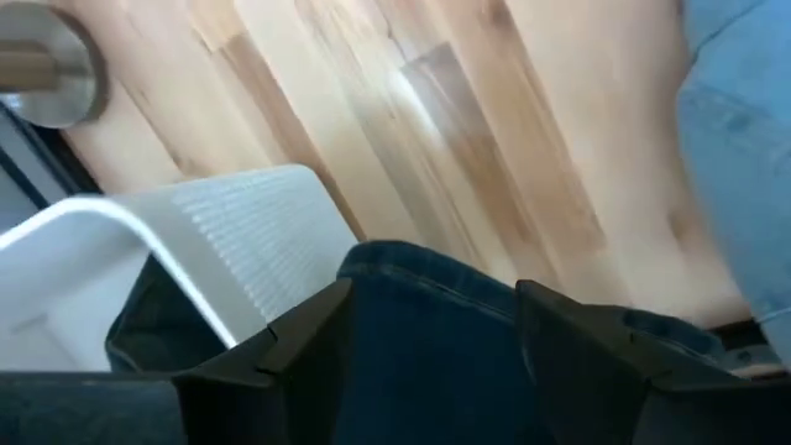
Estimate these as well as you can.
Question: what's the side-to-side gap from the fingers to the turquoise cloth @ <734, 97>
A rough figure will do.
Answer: Right: 17 centimeters.

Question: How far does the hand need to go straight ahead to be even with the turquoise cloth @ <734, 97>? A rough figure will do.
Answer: About 13 centimeters.

